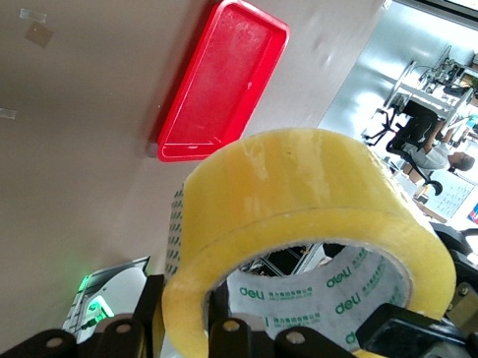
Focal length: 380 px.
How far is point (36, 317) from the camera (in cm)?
79.0
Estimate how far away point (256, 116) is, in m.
1.019
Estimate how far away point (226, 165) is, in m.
0.151
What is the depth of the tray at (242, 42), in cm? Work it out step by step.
Real size ≈ 34.6 cm
Edge pixels: (182, 161), (258, 8)
Apparent size = sqrt((258 - 182)^2 + (161 - 8)^2) = 171 px
Depth = focal length * real size / apparent size = 380 * 34.6 / 171 = 76.9 cm
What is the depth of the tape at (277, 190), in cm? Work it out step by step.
Real size ≈ 9.6 cm
Edge pixels: (169, 250), (443, 245)
Apparent size = sqrt((443 - 169)^2 + (250 - 245)^2) = 274 px
Depth = focal length * real size / apparent size = 380 * 9.6 / 274 = 13.3 cm
